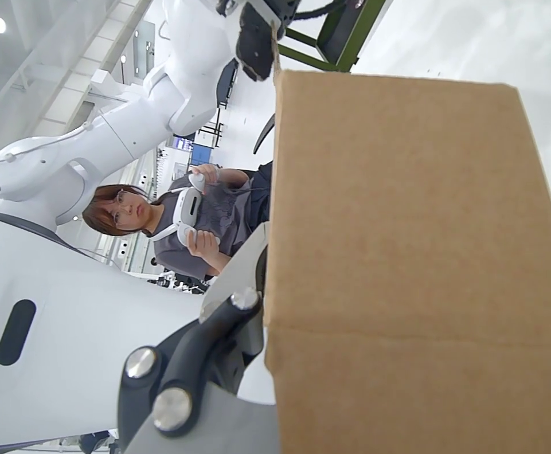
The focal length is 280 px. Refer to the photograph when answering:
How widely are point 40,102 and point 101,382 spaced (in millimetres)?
6039

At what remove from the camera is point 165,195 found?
104.0 centimetres

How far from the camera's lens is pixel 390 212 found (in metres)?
0.063

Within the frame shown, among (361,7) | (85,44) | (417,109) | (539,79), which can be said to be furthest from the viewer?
(85,44)

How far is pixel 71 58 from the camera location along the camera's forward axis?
196.65 inches

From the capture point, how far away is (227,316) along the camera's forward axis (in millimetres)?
76

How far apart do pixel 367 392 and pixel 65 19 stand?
22.695 feet

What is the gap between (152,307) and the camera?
40.6 cm

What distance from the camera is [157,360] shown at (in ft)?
0.235

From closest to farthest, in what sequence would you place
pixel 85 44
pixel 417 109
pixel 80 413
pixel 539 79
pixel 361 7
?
pixel 417 109
pixel 539 79
pixel 80 413
pixel 361 7
pixel 85 44

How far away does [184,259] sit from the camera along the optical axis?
3.123ft

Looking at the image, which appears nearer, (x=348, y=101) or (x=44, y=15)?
(x=348, y=101)

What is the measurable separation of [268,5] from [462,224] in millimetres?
150

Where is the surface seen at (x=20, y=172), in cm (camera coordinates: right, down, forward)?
(-36.9, -7.9, 38.4)

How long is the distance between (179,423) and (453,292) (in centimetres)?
6.2

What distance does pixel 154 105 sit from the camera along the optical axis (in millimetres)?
421

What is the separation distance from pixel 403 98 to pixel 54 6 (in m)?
6.864

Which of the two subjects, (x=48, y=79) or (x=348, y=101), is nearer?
(x=348, y=101)

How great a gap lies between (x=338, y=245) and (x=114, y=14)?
24.622ft

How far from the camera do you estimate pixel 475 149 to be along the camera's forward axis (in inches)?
2.73

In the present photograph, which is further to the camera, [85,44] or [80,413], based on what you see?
[85,44]

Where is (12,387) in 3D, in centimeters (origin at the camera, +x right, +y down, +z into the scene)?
(-27.9, 17.0, 27.5)

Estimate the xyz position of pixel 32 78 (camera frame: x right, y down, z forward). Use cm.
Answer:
(-401.4, -244.3, 427.7)
